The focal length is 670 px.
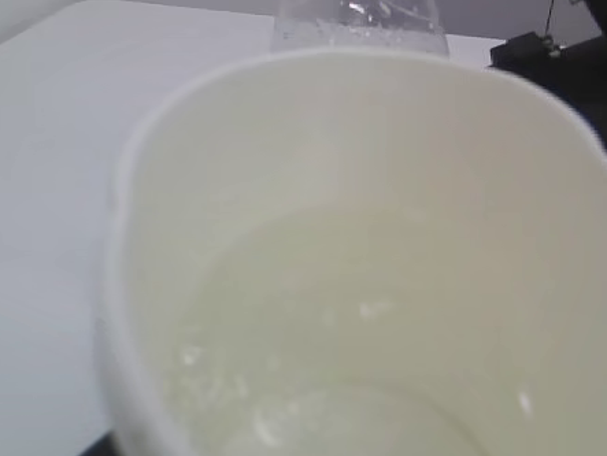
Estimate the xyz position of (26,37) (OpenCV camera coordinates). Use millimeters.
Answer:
(-205, -141, 518)

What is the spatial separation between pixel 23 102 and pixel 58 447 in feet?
0.90

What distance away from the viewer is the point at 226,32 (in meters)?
0.54

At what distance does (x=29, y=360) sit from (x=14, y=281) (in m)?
0.05

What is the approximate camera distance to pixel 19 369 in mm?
258

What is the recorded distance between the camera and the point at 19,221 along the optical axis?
13.13 inches

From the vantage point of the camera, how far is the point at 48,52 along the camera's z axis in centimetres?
49.6

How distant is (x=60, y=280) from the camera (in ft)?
0.98

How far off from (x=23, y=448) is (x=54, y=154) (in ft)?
0.65

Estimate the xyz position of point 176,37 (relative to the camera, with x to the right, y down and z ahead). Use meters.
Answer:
(-0.097, -0.146, 0.526)

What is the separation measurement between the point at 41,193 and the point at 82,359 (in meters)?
0.12

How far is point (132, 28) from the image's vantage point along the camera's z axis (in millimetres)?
539

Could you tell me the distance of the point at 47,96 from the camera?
44.2 cm

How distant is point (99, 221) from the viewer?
33.1 cm

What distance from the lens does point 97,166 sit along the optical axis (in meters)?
0.37

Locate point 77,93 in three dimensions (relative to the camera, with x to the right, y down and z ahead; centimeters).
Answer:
(-14.5, -8.6, 44.5)

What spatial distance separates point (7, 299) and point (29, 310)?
13mm
